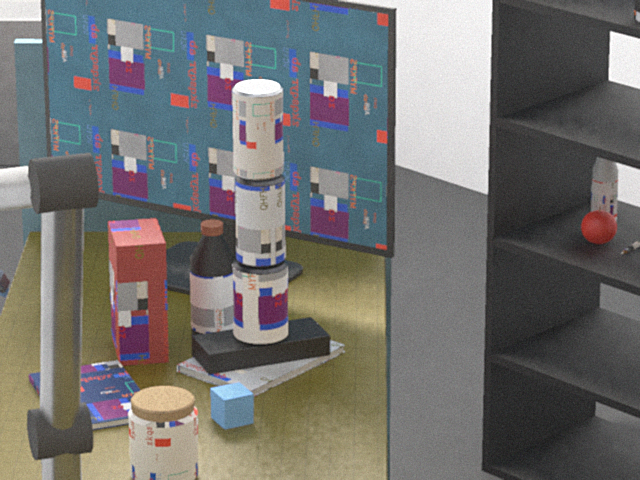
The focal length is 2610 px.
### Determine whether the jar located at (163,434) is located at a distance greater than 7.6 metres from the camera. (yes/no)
No

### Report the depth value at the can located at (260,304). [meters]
3.50 metres from the camera.

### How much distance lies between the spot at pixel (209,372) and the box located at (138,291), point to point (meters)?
Around 0.15 metres.

